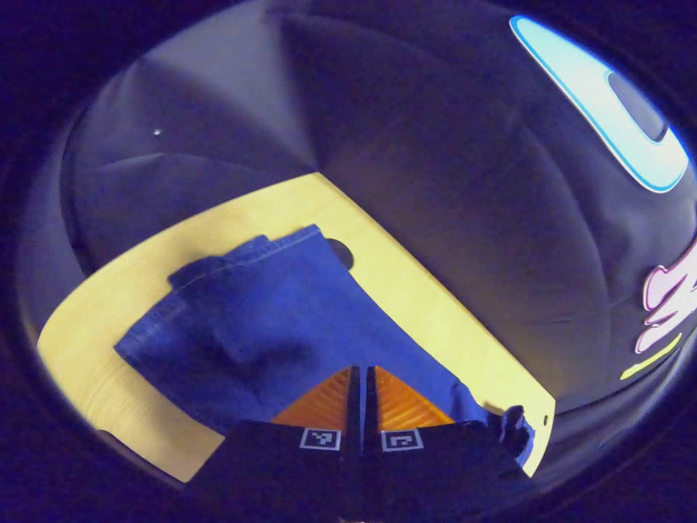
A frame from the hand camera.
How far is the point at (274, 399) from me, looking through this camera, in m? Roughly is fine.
About 0.16 metres from the camera.

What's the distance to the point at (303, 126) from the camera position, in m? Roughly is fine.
The depth is 0.30 metres.

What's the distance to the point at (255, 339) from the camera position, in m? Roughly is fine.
Depth: 0.19 metres.

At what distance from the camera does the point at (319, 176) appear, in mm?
400 millimetres or so.

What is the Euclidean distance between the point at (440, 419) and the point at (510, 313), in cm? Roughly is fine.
It's about 37 centimetres.

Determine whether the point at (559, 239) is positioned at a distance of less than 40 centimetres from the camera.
yep

